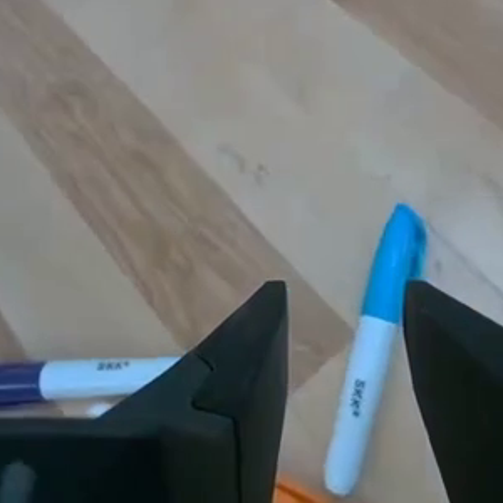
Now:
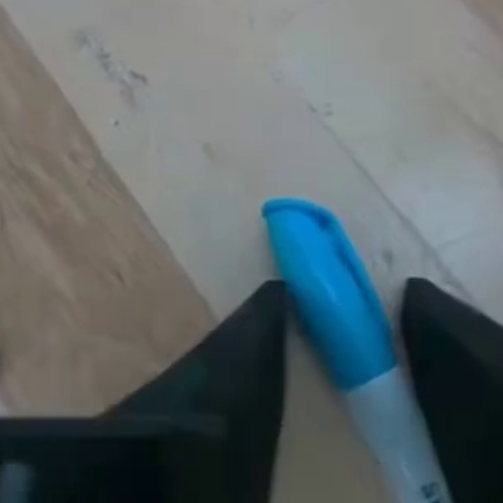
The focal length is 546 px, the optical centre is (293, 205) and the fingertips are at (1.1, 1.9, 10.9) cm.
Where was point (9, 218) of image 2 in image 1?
[196, 267]
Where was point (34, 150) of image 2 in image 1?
[204, 221]
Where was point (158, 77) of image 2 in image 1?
[276, 166]
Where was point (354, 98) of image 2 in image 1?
[402, 172]
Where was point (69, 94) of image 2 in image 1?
[222, 185]
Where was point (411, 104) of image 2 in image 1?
[439, 174]
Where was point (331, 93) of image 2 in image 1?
[387, 170]
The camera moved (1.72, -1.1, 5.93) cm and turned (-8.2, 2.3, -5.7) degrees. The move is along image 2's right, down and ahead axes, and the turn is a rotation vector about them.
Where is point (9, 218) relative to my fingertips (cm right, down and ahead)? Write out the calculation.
Match in image 1: (196, 267)
Lens distortion: small
Corrected for the turn = (196, 267) rotated by (8.2, -2.3, 5.7) degrees = (172, 178)
Parallax in x = 172 - 9 = 163 px
Pixels from centre = 172 - 293 = -121 px
Depth = (focal length · move right - pixels from centre · move ahead) / parallax = (546 · 1.72 - (-121) · 5.93) / 163 = (939.12 - (-717.53)) / 163 = 1656.65 / 163 = 10.2 cm
Right of the camera = (x - centre x) · depth / focal length = (9 - 293) · 10.2 / 546 = -5.3 cm
Down from the camera = (y - centre y) · depth / focal length = (218 - 205) · 10.2 / 546 = 0.2 cm
From the fingertips = (right, down, depth) - fingertips = (-5.3, 0.2, 10.2) - (1.1, 1.9, 10.9) = (-6.4, -1.7, -0.7) cm
Would closing now pinch that exact spot? no
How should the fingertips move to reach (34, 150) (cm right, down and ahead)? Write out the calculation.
Match in image 1: (204, 221)
Lens distortion: small
Corrected for the turn = (204, 221) rotated by (8.2, -2.3, 5.7) degrees = (183, 132)
Parallax in x = 183 - 34 = 149 px
Pixels from centre = 183 - 293 = -110 px
Depth = (focal length · move right - pixels from centre · move ahead) / parallax = (546 · 1.72 - (-110) · 5.93) / 149 = (939.12 - (-652.3)) / 149 = 1591.42 / 149 = 10.7 cm
Right of the camera = (x - centre x) · depth / focal length = (34 - 293) · 10.7 / 546 = -5.1 cm
Down from the camera = (y - centre y) · depth / focal length = (150 - 205) · 10.7 / 546 = -1.1 cm
From the fingertips = (right, down, depth) - fingertips = (-5.1, -1.1, 10.7) - (1.1, 1.9, 10.9) = (-6.2, -3.0, -0.2) cm
Would closing now pinch that exact spot? no
